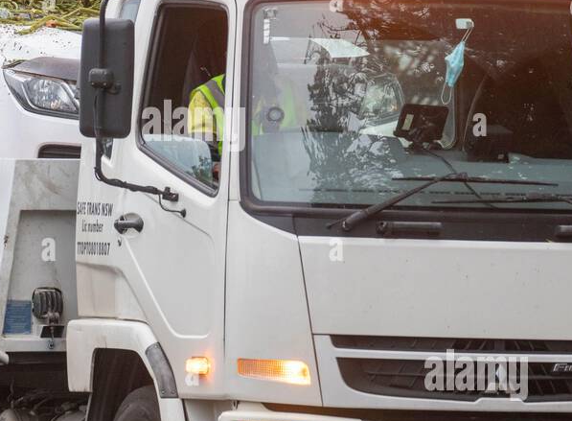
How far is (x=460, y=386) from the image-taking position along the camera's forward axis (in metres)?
14.4

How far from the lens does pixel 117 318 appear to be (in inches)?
636

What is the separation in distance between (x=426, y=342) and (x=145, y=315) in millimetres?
1616

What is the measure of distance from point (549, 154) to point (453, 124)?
0.37 m

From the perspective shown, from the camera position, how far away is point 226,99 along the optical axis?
15.0 meters

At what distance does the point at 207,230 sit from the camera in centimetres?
1483

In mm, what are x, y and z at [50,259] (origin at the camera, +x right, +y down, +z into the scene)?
(-957, 199, 17189)

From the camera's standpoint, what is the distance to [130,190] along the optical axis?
1595 cm

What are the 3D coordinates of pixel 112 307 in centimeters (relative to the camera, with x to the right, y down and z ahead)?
(-67, 37, 1629)

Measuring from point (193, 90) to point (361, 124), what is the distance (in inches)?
51.7

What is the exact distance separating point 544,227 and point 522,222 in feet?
0.28

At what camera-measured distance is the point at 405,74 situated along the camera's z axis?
15.1 metres

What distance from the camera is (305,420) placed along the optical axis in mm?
14348

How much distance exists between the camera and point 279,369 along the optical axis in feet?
47.2

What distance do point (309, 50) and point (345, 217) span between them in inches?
35.7

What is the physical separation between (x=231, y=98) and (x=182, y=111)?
3.76 feet

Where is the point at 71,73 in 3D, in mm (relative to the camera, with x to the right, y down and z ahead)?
(-908, -580, 17902)

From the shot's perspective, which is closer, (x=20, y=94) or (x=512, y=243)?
(x=512, y=243)

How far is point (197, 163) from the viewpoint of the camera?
600 inches
